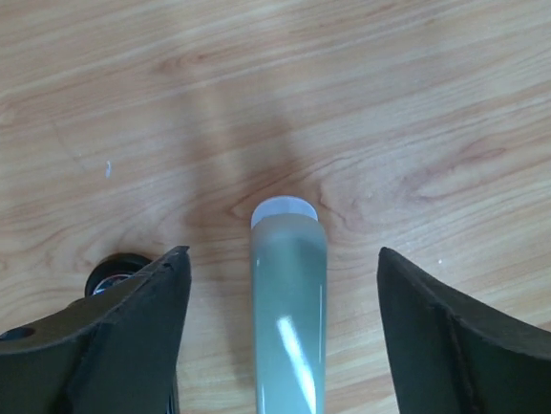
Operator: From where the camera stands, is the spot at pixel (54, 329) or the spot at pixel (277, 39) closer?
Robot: The spot at pixel (54, 329).
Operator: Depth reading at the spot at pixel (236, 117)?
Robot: About 7.1 inches.
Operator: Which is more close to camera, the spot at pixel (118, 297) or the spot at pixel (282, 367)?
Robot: The spot at pixel (118, 297).
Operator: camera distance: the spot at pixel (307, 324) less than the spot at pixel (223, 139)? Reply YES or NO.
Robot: YES.
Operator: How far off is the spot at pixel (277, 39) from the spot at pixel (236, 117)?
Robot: About 1.5 inches.
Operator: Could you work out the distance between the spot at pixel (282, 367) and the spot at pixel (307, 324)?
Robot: About 0.8 inches.
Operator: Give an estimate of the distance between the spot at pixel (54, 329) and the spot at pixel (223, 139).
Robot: About 4.7 inches.
